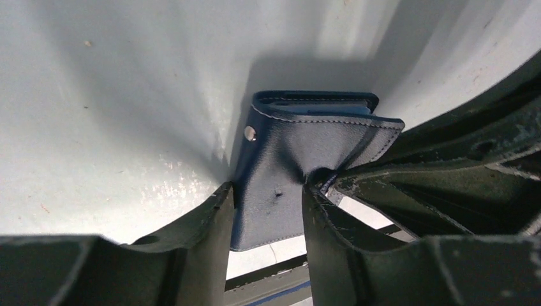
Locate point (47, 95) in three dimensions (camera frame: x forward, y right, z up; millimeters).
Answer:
(86, -71, 18)

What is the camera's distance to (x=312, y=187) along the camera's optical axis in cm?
13.4

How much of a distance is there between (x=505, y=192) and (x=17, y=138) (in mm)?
178

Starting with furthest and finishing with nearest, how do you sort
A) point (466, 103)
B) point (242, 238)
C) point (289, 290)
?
point (289, 290) → point (242, 238) → point (466, 103)

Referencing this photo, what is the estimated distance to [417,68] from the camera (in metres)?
0.145

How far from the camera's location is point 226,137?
0.415 ft

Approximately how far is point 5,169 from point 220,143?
0.256ft

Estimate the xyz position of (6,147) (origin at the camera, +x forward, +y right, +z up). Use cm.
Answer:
(9.2, -9.0, 0.2)

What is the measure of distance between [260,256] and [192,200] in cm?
11.1

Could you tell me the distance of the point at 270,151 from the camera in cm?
12.5

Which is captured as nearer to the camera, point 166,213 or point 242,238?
point 166,213

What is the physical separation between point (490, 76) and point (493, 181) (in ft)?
0.367

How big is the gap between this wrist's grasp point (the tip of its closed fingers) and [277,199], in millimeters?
10

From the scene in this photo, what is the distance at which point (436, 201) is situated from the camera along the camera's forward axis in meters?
0.127

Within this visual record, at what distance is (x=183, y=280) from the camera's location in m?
0.066

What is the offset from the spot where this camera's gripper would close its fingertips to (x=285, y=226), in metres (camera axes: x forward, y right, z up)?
(0.032, 0.010, -0.029)

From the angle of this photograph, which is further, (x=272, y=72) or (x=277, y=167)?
(x=277, y=167)

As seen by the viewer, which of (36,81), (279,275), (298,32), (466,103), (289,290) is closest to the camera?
(36,81)

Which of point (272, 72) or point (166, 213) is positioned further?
point (166, 213)

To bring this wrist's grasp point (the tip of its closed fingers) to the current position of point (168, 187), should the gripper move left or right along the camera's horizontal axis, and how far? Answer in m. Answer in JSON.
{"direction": "left", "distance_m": 0.049}

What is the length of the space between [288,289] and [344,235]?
269mm

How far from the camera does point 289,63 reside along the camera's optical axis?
0.112m

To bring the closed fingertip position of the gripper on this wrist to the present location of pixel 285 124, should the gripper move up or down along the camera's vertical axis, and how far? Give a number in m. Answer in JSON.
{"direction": "up", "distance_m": 0.031}

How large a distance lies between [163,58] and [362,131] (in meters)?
0.094

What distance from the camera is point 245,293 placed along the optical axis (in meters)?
0.272

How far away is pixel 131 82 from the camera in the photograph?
0.093 meters

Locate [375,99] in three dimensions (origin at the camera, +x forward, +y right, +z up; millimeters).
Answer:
(147, 55, 29)
